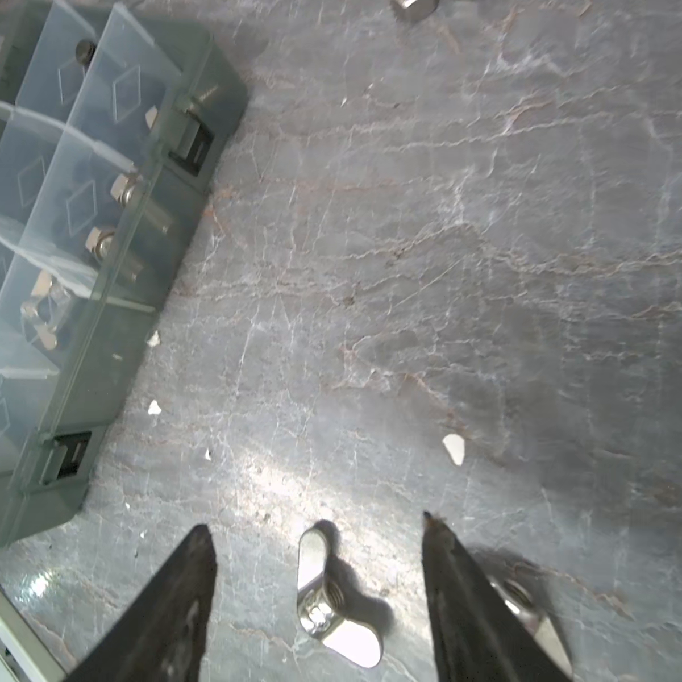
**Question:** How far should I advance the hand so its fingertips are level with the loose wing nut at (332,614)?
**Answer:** roughly 1.4 inches

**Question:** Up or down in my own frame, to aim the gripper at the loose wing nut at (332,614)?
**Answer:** down

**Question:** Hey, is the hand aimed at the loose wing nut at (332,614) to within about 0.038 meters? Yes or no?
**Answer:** no

